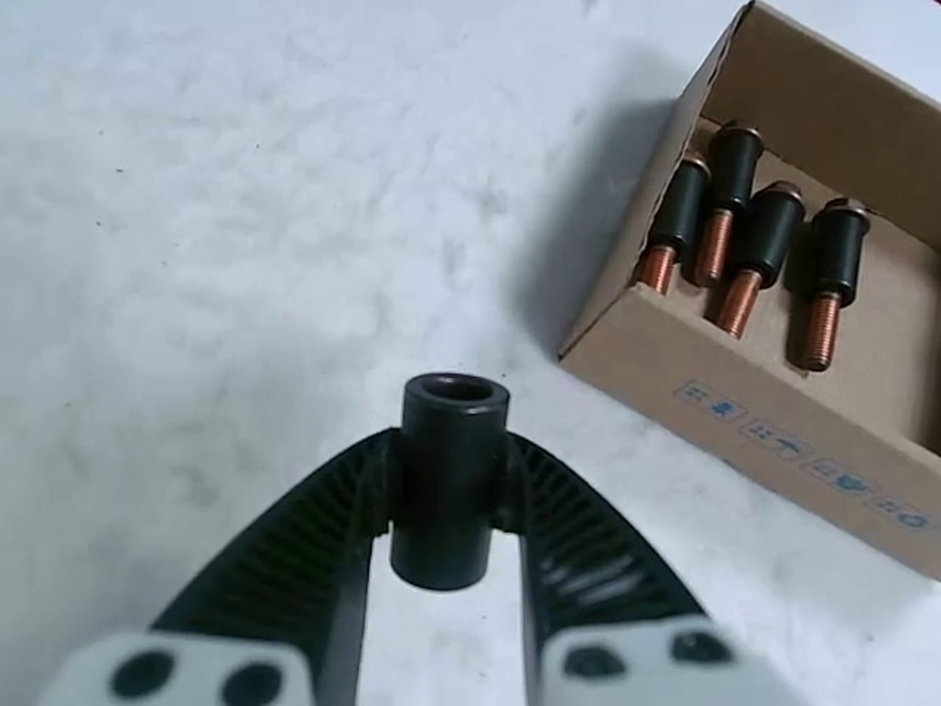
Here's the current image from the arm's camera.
max dimension of the black sleeve	41 millimetres
the black sleeve measured width	24 millimetres
the black sleeve observed depth	120 millimetres
